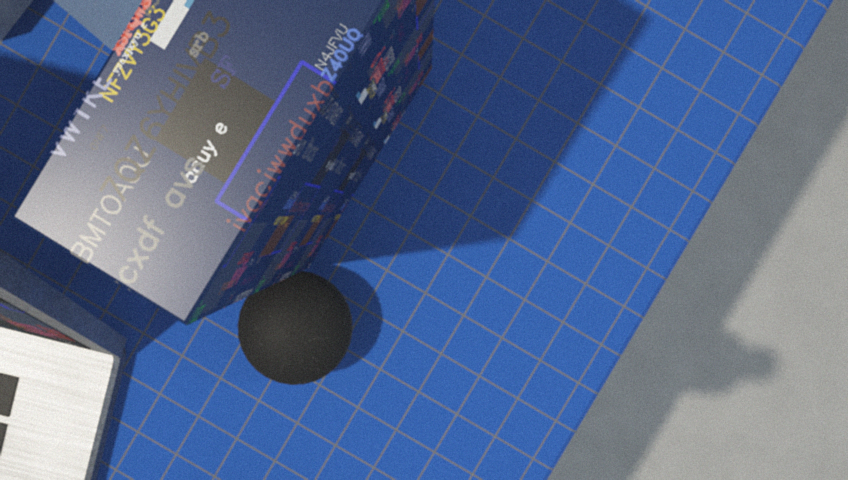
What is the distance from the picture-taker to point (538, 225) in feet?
1.235

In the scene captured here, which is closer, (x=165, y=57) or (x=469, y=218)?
(x=165, y=57)

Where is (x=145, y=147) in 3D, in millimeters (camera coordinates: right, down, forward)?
(-54, -18, 183)

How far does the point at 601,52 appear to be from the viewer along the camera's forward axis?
0.374 m

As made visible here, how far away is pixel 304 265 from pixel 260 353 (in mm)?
37

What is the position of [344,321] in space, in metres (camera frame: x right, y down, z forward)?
(-0.029, 0.030, 0.347)

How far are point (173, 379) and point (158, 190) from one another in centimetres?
21.2

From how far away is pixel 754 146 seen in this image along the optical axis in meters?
1.287

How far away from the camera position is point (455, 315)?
0.378 m

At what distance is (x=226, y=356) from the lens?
1.241 feet

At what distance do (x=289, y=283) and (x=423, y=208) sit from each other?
66 millimetres

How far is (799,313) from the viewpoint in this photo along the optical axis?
129.4 cm

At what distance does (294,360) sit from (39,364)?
10.8cm

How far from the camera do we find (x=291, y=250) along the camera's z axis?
282 millimetres

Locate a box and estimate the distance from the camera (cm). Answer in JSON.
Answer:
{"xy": [227, 142], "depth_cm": 18.2}

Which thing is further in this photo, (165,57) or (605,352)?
(605,352)

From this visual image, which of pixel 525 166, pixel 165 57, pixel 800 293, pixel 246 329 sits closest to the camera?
pixel 165 57

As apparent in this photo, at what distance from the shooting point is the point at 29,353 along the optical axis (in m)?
0.366
